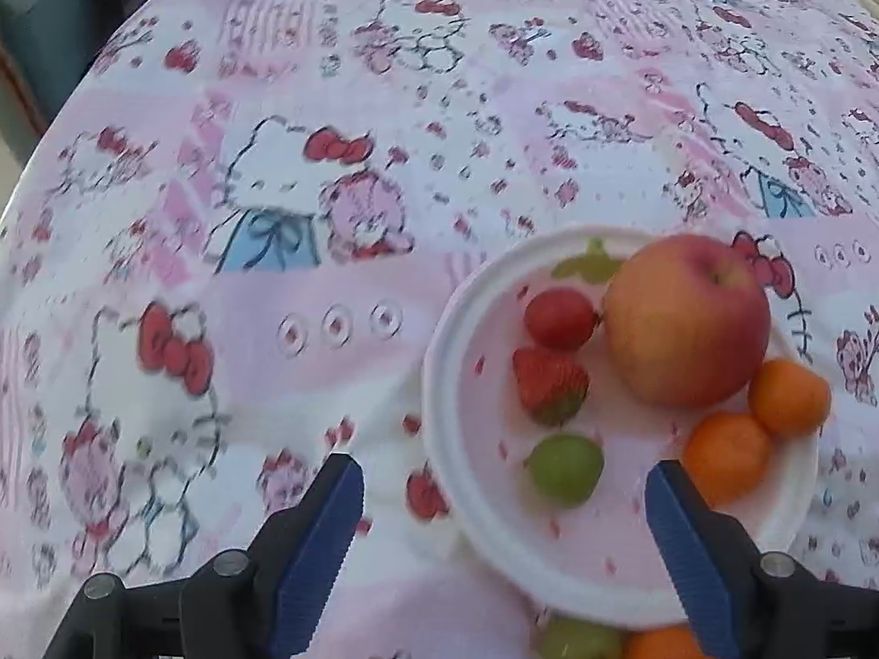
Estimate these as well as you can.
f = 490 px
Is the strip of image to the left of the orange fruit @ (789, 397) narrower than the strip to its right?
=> no
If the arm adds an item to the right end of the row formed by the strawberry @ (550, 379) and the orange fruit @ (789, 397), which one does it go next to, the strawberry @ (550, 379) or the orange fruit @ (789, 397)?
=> the orange fruit
